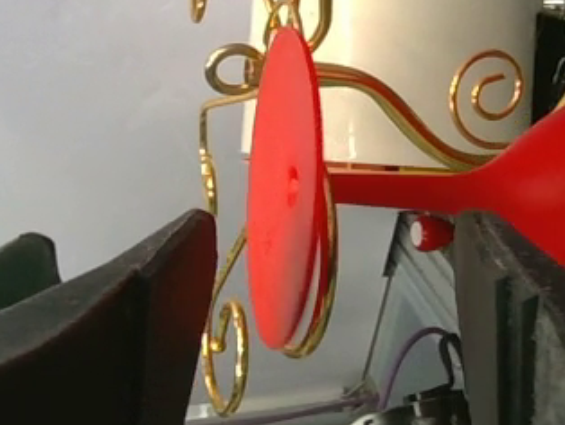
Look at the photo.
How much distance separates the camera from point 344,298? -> Roughly 0.897 metres
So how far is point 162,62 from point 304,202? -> Roughly 0.563 metres
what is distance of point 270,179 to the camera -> Roughly 0.177 metres
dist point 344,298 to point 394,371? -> Roughly 0.108 metres
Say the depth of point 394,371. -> Roughly 0.874 metres
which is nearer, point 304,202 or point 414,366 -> Point 304,202
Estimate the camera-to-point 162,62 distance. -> Roughly 0.684 metres
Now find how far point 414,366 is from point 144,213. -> Roughly 0.347 metres
